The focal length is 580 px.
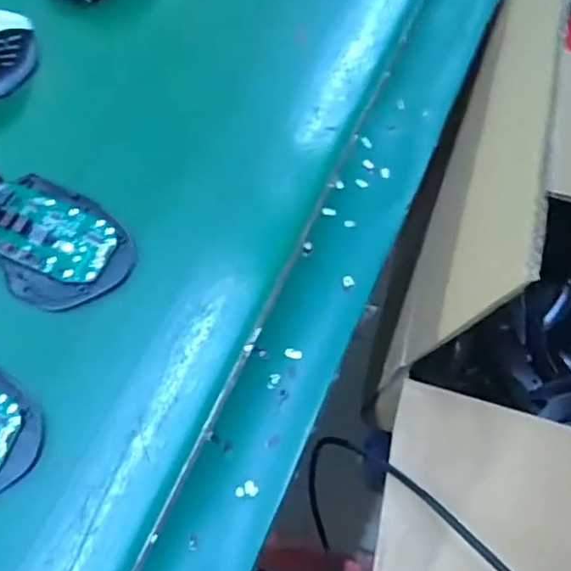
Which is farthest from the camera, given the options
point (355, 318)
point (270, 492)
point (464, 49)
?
point (464, 49)

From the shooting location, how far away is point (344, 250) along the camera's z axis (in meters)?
0.357

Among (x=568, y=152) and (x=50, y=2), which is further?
(x=568, y=152)

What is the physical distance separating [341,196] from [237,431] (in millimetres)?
160

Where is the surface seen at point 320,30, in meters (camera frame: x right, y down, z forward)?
(0.026, -0.191, 0.432)

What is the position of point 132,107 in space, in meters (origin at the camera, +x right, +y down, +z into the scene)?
(-0.106, -0.123, 0.390)

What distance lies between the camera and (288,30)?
430 millimetres

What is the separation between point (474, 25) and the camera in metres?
0.430

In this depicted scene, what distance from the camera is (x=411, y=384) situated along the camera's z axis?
436 mm

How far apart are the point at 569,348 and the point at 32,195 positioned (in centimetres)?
52.0

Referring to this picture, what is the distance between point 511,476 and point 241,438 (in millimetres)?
203

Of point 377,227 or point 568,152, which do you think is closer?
point 377,227

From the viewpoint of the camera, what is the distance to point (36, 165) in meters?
0.366

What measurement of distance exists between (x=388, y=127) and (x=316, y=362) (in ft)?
0.573

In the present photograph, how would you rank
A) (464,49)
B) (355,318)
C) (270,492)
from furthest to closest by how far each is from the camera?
(464,49) → (355,318) → (270,492)

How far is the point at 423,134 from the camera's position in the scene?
0.396 metres

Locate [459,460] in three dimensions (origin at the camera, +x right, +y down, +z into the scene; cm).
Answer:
(11.7, 11.9, 40.6)

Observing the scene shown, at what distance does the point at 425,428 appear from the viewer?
41.8cm

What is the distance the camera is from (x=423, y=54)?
1.386 ft

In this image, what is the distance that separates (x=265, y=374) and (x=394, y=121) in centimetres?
19.9

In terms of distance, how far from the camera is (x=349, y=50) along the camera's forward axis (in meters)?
0.426

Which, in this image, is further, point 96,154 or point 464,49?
point 464,49
